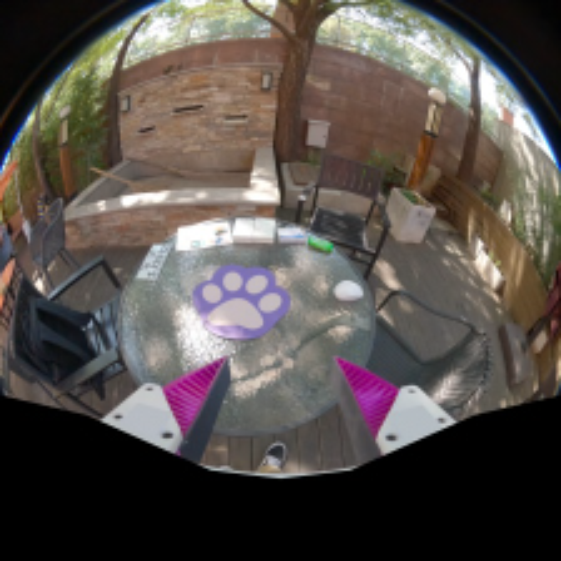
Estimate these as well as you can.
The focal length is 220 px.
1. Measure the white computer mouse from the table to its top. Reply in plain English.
Its top is 1.3 inches up.
